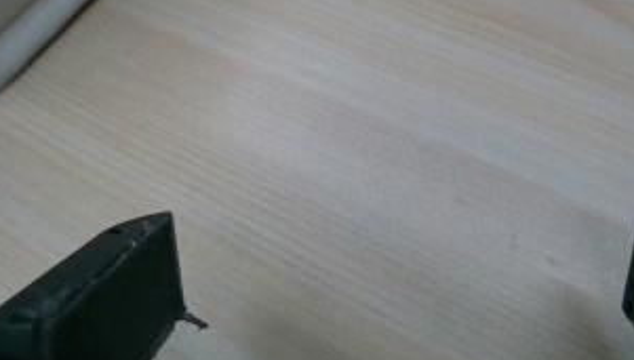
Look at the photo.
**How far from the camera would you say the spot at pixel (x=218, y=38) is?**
I'd estimate 16.0 centimeters.

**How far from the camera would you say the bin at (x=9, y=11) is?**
I'd estimate 16.0 centimeters.

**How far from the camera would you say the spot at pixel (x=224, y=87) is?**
I'd estimate 15.0 centimeters.

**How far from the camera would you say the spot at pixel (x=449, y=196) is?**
I'd estimate 12.0 centimeters.

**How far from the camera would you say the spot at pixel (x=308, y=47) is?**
I'd estimate 15.2 centimeters.

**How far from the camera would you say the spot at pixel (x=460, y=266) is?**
I'd estimate 11.1 centimeters.

